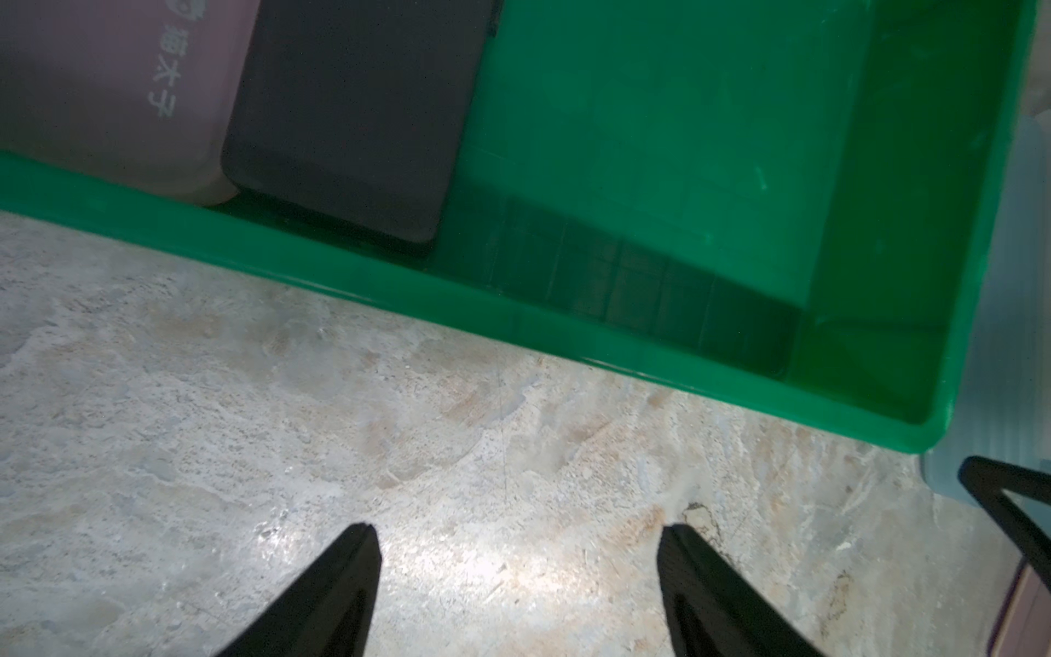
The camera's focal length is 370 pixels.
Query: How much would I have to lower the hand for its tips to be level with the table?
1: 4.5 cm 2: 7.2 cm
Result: 2: 7.2 cm
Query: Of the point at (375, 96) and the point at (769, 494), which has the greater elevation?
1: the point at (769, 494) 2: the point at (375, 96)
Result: 2: the point at (375, 96)
